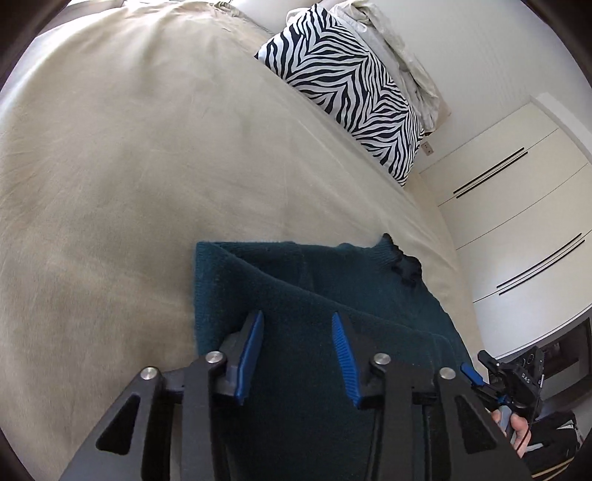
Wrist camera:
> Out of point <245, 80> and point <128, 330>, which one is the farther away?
Point <245, 80>
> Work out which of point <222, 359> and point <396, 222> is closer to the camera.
Point <222, 359>
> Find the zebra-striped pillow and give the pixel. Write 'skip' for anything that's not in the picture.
<355, 93>
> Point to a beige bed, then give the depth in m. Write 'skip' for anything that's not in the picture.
<111, 167>, 0.087 m
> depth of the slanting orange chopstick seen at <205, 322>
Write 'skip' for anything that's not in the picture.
skip
